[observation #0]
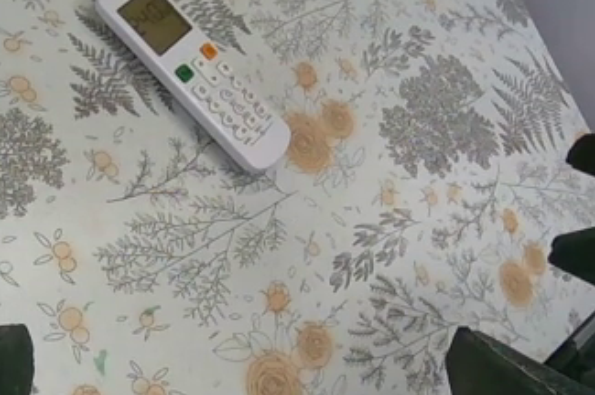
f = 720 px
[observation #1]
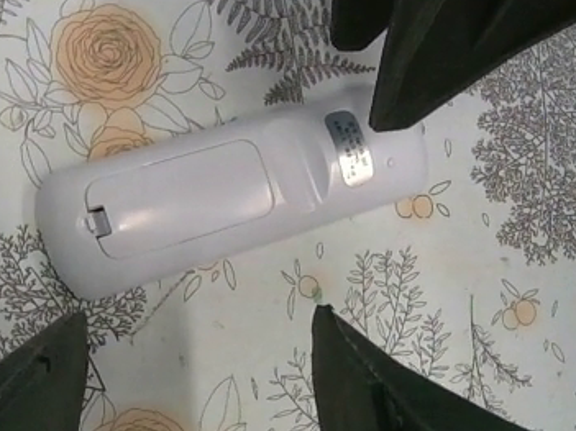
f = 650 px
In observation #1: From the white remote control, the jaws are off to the right as seen in the photo.
